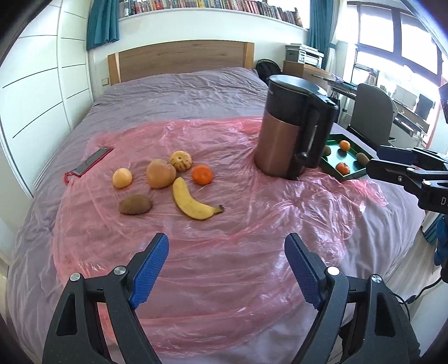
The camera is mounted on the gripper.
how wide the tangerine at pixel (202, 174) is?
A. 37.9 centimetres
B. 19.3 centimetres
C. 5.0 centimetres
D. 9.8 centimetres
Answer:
C. 5.0 centimetres
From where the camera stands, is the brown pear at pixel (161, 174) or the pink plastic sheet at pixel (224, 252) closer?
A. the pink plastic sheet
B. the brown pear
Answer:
A. the pink plastic sheet
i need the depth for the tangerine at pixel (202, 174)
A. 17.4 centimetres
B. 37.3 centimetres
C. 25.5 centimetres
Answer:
B. 37.3 centimetres
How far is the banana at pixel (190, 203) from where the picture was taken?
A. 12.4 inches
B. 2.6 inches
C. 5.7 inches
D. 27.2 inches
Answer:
A. 12.4 inches
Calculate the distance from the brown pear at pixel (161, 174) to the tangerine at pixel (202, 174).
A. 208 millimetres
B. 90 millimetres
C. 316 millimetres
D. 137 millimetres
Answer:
B. 90 millimetres
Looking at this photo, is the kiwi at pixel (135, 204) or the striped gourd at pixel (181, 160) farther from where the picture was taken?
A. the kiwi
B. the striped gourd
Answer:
B. the striped gourd
